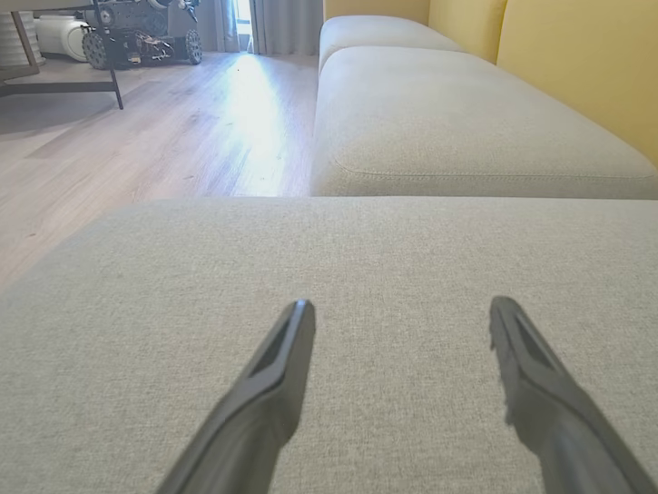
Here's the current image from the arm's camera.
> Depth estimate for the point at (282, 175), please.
approx. 1.54 m
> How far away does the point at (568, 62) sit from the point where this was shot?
approx. 1.03 m
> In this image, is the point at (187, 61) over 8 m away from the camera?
no
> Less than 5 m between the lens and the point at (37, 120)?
yes
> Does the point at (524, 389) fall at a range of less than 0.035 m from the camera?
no
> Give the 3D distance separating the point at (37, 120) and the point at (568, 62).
approx. 2.03 m
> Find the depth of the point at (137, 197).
approx. 1.37 m
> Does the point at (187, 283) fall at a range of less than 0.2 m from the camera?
no
